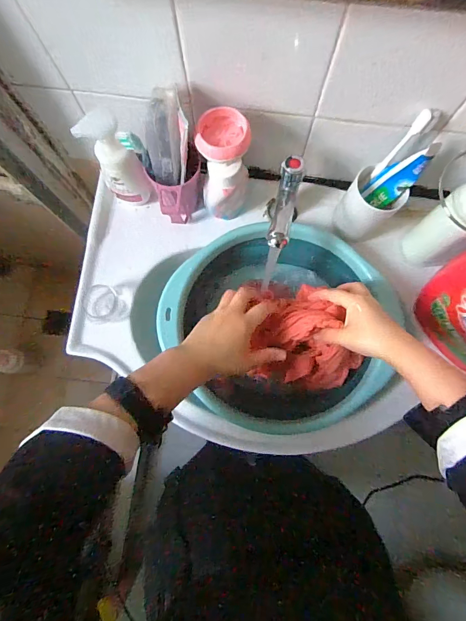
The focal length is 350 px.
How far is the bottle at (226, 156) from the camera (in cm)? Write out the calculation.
Opposite edges: (225, 106), (218, 218)
Physical size ≈ 15.1 cm
Size in the image = √((225 − 218)² + (218 − 106)²) = 112 px
Distance from the camera = focal length × physical size ÷ size in the image = 350 × 15.1 ÷ 112 = 47.2 cm
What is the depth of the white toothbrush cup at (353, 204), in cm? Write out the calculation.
Opposite edges: (373, 167), (332, 227)
Physical size ≈ 10.3 cm
Size in the image = √((373 − 332)² + (227 − 167)²) = 73 px
Distance from the camera = focal length × physical size ÷ size in the image = 350 × 10.3 ÷ 73 = 49.4 cm
